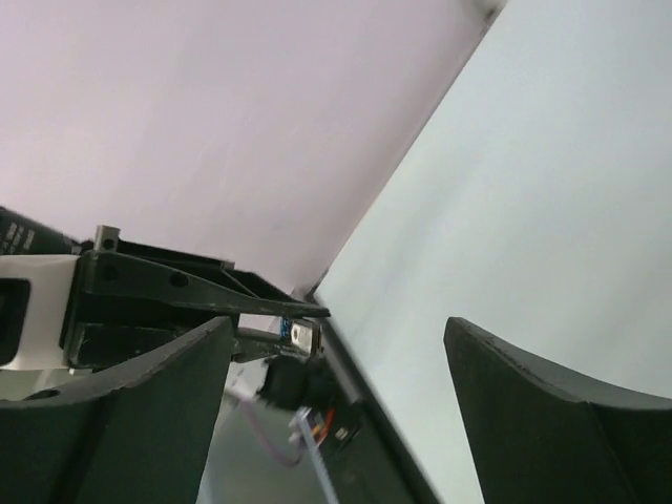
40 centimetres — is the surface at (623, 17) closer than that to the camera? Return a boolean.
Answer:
false
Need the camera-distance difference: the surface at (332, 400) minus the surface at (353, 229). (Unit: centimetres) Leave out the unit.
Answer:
-23.9
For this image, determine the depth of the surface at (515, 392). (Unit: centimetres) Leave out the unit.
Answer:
9.8
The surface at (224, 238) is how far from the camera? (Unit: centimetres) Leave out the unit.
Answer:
85.4
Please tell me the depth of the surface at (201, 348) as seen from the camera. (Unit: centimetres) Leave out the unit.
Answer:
11.8
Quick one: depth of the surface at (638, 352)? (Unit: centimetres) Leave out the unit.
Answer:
39.5
